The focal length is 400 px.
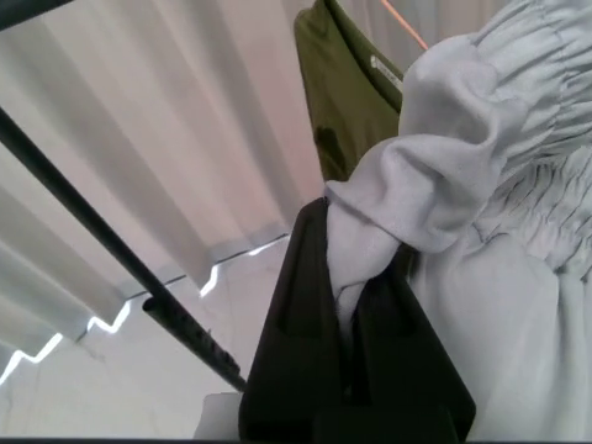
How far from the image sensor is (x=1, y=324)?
139.5 centimetres

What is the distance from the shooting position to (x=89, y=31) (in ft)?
3.090

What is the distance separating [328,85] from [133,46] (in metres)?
0.741

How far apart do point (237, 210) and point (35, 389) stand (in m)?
0.999

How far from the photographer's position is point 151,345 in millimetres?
1444

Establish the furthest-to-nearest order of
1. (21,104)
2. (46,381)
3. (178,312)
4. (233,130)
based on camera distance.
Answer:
(46,381), (233,130), (21,104), (178,312)

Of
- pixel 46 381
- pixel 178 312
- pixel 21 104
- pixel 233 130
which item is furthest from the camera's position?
pixel 46 381

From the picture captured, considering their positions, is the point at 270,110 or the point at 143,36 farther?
the point at 270,110

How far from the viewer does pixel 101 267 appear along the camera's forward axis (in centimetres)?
146.8

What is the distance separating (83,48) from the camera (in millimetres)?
965

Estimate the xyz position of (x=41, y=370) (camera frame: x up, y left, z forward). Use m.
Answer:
(-0.566, 0.969, 1.505)

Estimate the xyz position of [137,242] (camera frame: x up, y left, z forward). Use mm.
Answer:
(-69, 539, 1359)

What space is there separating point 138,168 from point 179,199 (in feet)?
0.595

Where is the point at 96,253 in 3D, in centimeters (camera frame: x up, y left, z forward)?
(-11.1, 70.4, 140.8)

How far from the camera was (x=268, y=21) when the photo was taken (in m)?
1.026

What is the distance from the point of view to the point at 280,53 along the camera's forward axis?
109.2 centimetres

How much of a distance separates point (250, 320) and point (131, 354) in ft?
1.523

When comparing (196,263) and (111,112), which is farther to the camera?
(196,263)

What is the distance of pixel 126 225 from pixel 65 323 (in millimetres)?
530

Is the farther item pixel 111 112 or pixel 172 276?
pixel 172 276

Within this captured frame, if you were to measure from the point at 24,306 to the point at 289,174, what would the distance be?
40.06 inches

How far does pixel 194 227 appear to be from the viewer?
1458mm

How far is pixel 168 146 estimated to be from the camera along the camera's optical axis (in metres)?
1.204
